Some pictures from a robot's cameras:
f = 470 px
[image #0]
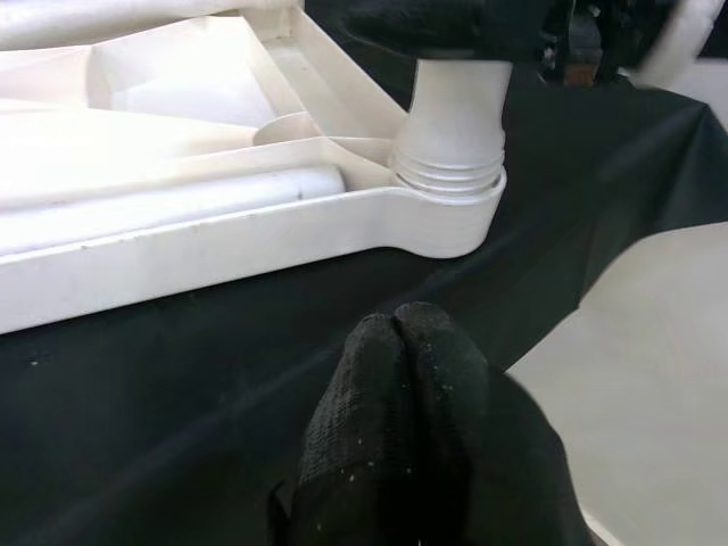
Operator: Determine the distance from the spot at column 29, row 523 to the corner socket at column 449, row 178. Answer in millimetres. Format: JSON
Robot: {"value_mm": 217}
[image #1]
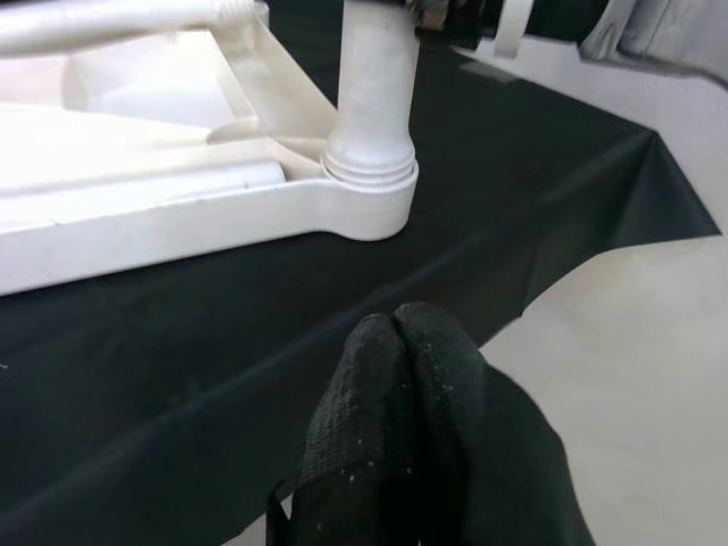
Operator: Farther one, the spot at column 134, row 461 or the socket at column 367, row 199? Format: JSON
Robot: {"value": "socket at column 367, row 199"}
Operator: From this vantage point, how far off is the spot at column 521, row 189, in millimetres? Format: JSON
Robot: {"value_mm": 352}
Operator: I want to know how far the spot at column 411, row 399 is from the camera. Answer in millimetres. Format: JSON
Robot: {"value_mm": 69}
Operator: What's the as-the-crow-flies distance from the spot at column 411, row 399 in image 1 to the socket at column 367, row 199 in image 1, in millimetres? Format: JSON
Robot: {"value_mm": 199}
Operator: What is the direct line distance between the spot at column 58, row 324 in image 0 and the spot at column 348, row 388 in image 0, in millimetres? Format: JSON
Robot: {"value_mm": 203}
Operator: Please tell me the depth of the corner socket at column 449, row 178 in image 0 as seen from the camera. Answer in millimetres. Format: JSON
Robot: {"value_mm": 226}
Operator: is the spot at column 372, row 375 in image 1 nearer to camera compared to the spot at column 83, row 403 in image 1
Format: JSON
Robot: {"value": true}
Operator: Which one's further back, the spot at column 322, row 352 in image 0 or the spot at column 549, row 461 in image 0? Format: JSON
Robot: {"value": "spot at column 322, row 352 in image 0"}
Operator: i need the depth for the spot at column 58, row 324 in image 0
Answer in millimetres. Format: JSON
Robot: {"value_mm": 214}
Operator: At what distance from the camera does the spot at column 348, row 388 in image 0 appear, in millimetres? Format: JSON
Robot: {"value_mm": 69}
